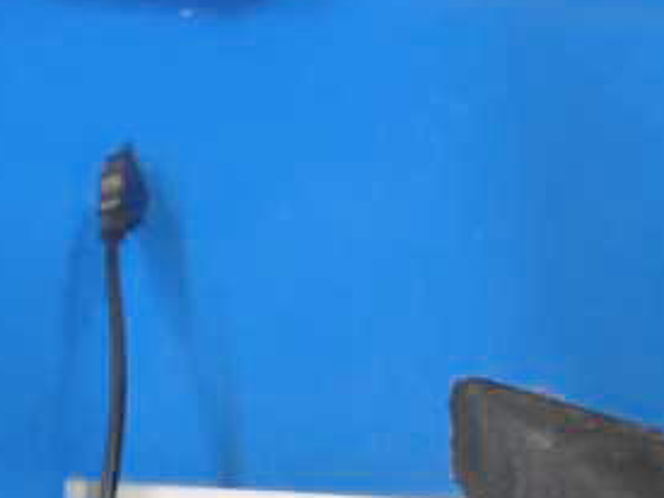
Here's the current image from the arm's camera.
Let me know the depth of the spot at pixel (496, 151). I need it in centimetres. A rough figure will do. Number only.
47
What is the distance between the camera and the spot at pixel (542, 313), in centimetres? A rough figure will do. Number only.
43
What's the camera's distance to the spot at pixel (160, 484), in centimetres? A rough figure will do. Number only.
34
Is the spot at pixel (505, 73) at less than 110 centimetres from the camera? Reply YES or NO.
YES
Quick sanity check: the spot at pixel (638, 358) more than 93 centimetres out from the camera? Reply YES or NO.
NO
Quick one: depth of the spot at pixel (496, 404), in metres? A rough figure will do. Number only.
0.14
